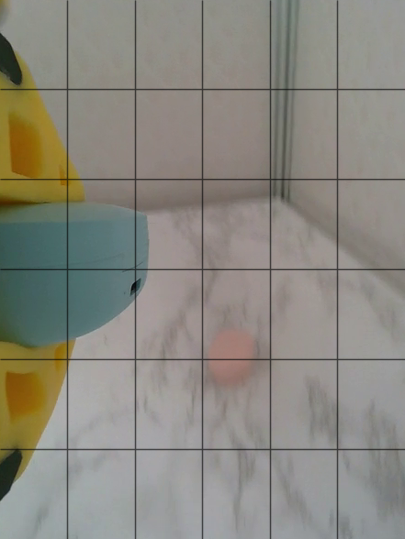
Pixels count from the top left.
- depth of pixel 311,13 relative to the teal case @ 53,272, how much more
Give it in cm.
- About 57.7 centimeters
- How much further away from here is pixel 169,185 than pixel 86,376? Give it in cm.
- About 49.4 centimeters
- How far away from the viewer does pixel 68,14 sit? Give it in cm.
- About 65.9 centimeters
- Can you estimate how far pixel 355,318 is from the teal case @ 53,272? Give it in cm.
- About 39.7 centimeters
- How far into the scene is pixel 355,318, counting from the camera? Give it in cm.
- About 40.4 centimeters
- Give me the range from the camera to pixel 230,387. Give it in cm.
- About 32.4 centimeters
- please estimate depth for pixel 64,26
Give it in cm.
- About 66.5 centimeters
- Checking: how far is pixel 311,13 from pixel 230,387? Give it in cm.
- About 66.8 centimeters
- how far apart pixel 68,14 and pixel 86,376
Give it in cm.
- About 66.8 centimeters
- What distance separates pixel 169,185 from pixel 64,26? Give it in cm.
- About 36.3 centimeters
